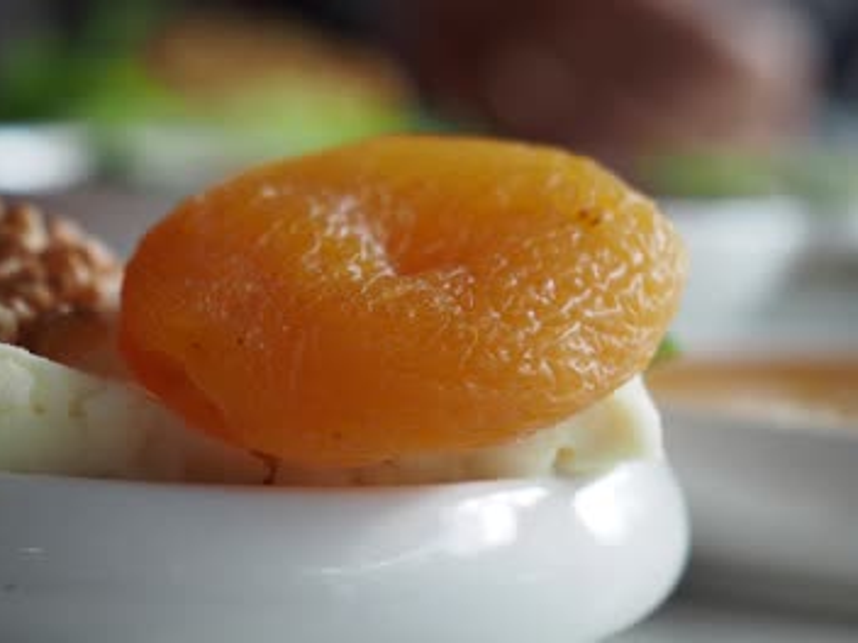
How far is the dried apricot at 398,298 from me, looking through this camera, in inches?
7.6 inches.
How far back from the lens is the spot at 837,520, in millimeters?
226 millimeters.
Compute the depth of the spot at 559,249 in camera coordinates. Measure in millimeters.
197 millimeters.
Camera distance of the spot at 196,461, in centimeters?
19.8 centimeters.
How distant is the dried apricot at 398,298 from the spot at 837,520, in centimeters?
5.2 centimeters.
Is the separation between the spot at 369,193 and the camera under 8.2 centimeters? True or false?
False.
